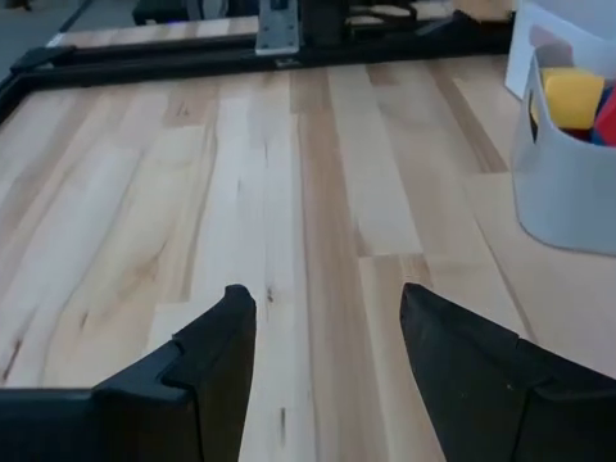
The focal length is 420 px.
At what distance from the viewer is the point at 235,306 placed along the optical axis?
9.1 centimetres

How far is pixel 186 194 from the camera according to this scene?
13.26 inches

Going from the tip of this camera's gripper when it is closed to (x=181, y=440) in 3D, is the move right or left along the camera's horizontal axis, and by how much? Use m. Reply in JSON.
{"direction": "left", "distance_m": 0.022}

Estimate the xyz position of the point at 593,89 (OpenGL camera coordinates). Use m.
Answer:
(0.181, 0.090, -0.271)

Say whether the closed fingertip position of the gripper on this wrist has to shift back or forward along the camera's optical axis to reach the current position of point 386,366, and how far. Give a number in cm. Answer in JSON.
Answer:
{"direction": "forward", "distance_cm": 11.6}

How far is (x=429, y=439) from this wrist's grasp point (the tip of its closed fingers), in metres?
0.13

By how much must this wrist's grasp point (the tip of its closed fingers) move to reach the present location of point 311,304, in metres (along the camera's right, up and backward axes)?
(-0.004, -0.025, -0.146)

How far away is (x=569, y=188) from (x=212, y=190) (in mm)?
249

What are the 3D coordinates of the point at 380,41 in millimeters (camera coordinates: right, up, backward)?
(82, 217, -480)

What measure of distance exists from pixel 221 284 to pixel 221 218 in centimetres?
6.3

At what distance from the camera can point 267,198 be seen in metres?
0.33

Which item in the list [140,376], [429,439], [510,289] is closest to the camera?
[140,376]

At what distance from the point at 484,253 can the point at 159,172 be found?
26.7cm

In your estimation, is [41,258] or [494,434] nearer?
[494,434]

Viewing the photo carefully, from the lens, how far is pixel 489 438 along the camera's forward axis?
0.07m

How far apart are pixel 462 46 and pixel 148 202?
1.263 feet

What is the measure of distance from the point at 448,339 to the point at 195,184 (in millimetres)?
296

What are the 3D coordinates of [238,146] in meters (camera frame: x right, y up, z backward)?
(-0.065, 0.077, -0.380)

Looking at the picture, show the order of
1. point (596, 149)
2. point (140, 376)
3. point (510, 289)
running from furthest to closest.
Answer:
point (510, 289) > point (596, 149) > point (140, 376)

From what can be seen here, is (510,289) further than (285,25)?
No

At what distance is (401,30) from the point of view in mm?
497

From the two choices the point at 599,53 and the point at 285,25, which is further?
the point at 285,25

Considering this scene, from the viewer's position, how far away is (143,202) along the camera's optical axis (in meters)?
0.33

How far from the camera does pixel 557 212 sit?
26.8cm

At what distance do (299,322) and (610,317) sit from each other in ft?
0.58

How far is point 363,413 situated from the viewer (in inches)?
8.18

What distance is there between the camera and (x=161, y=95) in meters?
0.46
